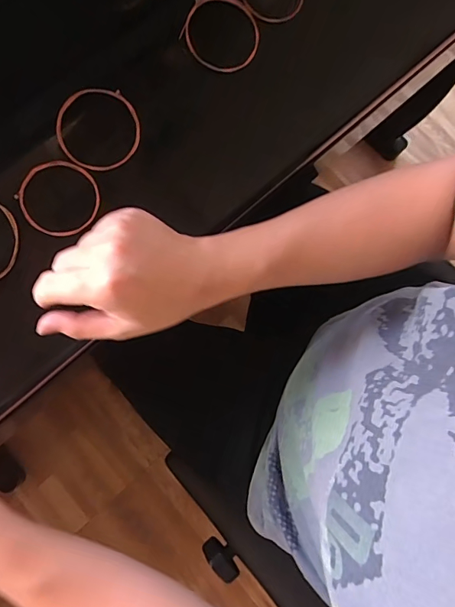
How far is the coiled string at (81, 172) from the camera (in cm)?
36.4
